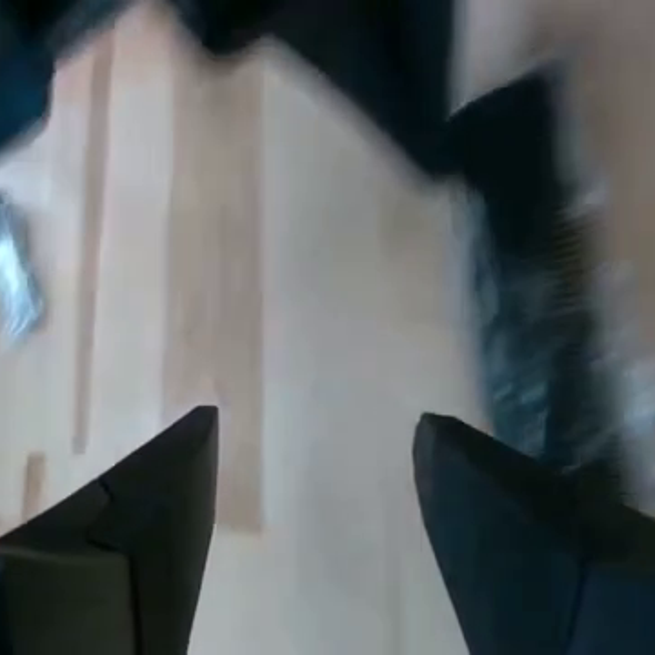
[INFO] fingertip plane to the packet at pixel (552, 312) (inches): 1.3
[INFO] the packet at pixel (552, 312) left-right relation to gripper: right
